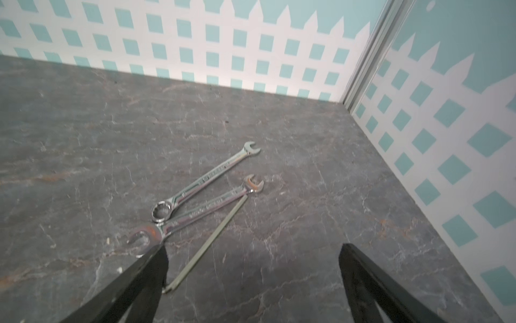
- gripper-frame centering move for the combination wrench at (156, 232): 9.0 cm to the left; 5.1 cm down.
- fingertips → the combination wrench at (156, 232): 12.0 cm.
